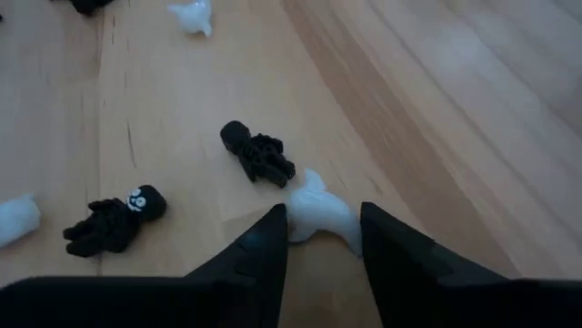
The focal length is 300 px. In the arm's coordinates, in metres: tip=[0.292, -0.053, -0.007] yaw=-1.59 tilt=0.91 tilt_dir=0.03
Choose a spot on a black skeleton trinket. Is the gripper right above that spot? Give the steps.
Black skeleton trinket: pixel (259, 153)
Going straight down, the gripper lands at: (322, 216)
Error right in the image ≈ -0.023 m
Error up in the image ≈ 0.024 m
Image right, in the arm's axes = (cos(yaw), sin(yaw)) = (cos(-1.59), sin(-1.59)) = (-0.019, -1.000)
Image up, in the arm's axes = (-sin(yaw), cos(yaw)) = (1.000, -0.019)
Move = error right * image right + error up * image up = -0.023 * (-0.019, -1.000) + 0.024 * (1.000, -0.019) = (0.024, 0.023) m
New position = tip + move = (0.292, -0.053) + (0.024, 0.023) = (0.316, -0.030) m
Distance to move = sqrt(0.024^2 + 0.023^2) = 0.033 m
Lined up (within 0.02 m)? 0.033 >= 0.02, so no
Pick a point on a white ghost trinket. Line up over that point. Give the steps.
White ghost trinket: pixel (318, 214)
Going straight down, the gripper lands at: (322, 216)
Error right in the image ≈ -0.001 m
Error up in the image ≈ -0.001 m
Image right, in the arm's axes = (cos(yaw), sin(yaw)) = (cos(-1.59), sin(-1.59)) = (-0.019, -1.000)
Image up, in the arm's axes = (-sin(yaw), cos(yaw)) = (1.000, -0.019)
Move = error right * image right + error up * image up = -0.001 * (-0.019, -1.000) + (-0.001) * (1.000, -0.019) = (-0.001, 0.001) m
New position = tip + move = (0.292, -0.053) + (-0.001, 0.001) = (0.291, -0.052) m
Distance to move = sqrt((-0.001)^2 + 0.001^2) = 0.001 m
Lined up before the move (within 0.02 m)? 0.001 < 0.02, so yes
